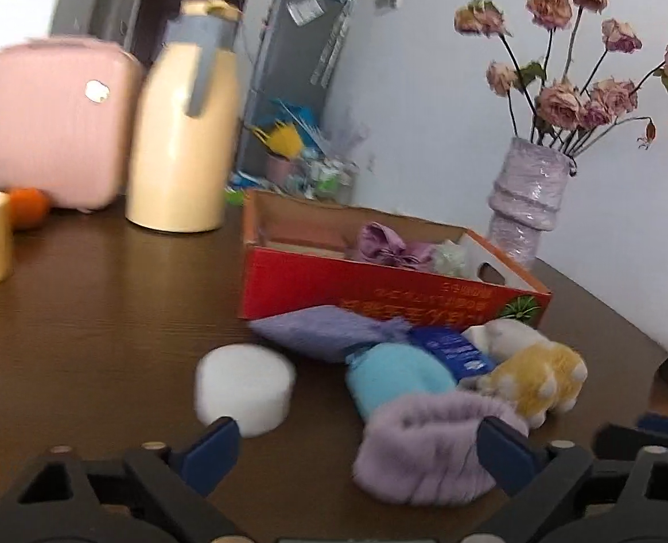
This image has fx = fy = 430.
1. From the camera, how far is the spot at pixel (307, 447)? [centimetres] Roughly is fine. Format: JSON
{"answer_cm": 25}
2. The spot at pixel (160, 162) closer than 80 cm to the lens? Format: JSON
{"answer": true}
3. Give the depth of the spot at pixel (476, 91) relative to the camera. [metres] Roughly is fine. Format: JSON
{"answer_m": 1.30}
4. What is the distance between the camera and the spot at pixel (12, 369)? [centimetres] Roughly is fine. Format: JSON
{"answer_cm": 24}
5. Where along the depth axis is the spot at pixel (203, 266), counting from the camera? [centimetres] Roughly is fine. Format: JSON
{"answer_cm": 47}
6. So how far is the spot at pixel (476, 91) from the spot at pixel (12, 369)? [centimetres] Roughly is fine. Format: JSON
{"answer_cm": 144}
